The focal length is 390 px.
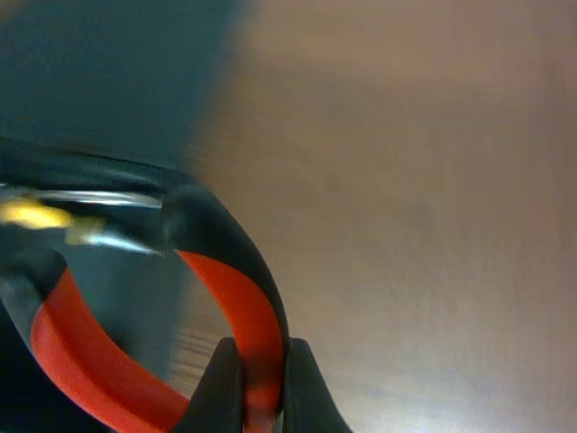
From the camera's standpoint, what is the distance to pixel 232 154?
0.327 metres

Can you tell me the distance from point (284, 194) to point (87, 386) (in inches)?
9.72

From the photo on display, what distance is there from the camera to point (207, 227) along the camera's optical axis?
0.259ft

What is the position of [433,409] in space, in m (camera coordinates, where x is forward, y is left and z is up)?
(0.309, -0.112, -0.150)

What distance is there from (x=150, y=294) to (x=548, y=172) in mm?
341

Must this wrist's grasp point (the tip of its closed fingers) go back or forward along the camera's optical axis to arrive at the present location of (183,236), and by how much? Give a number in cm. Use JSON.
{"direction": "back", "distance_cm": 1.7}

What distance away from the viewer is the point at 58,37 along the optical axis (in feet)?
1.061

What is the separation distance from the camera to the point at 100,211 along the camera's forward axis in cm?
31.1

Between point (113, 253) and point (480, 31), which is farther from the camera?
point (480, 31)

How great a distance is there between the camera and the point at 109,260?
1.025 feet

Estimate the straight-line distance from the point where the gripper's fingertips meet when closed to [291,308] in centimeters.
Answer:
22.3

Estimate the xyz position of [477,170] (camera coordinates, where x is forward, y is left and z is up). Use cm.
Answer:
(33.1, -15.5, 3.8)

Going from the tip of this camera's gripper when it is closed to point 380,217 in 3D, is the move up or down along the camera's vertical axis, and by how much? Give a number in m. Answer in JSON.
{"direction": "up", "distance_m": 0.034}

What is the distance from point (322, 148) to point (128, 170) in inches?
6.44

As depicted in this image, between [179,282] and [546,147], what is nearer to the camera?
[179,282]

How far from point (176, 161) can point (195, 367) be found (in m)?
0.169

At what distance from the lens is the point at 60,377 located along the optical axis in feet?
0.290

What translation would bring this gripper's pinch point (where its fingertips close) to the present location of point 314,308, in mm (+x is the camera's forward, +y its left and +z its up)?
(220, -27, -39)

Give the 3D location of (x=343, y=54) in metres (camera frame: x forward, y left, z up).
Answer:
(0.339, -0.047, 0.139)

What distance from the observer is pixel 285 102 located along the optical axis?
1.092ft

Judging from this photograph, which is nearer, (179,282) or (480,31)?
(179,282)

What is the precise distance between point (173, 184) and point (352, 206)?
5.87 inches

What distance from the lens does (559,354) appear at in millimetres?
316

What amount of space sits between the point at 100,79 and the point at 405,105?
26.1cm

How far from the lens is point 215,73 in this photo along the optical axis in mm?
333
